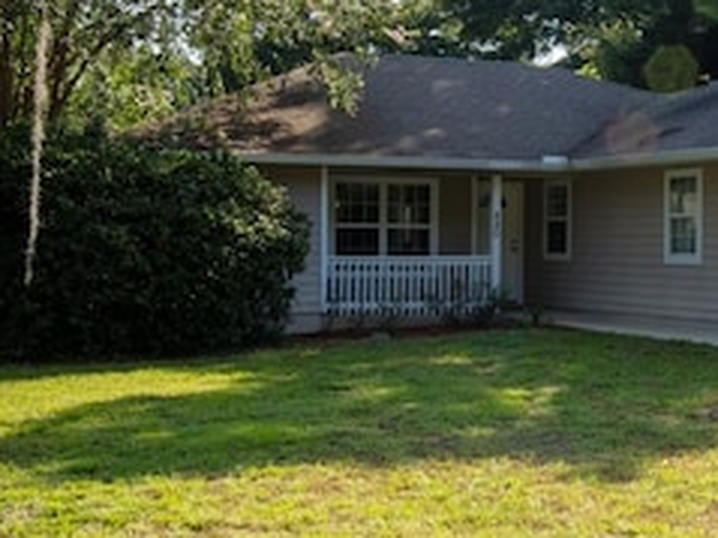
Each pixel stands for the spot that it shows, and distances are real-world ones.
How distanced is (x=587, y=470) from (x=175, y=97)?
35.7ft

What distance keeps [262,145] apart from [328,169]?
3.43ft

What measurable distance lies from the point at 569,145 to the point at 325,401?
8596 mm

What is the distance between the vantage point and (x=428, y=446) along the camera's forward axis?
753 centimetres

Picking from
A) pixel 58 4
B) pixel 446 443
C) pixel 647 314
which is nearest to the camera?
pixel 446 443

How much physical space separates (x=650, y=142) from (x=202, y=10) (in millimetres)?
5511

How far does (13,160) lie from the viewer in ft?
41.6

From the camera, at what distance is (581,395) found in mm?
9436

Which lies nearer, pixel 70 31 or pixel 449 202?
pixel 70 31

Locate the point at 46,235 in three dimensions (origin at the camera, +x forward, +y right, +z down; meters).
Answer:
(12.66, -2.85, -0.32)

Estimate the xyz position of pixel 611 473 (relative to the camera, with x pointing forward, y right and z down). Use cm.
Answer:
(660, 131, 107)

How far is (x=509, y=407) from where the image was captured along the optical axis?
893 cm

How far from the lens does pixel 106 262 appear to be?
12707 mm

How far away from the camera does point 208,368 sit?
1196 centimetres

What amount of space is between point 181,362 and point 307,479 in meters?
6.04

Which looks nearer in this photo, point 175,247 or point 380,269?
point 175,247

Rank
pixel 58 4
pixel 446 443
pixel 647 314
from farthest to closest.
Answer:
pixel 647 314 → pixel 58 4 → pixel 446 443

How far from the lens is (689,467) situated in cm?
670

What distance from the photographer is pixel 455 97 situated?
18272 millimetres

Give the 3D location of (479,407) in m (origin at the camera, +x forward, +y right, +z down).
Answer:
(8.97, 0.85, 0.97)

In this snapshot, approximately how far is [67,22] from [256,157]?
263 cm

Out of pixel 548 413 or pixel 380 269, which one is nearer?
pixel 548 413

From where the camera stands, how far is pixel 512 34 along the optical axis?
103 ft
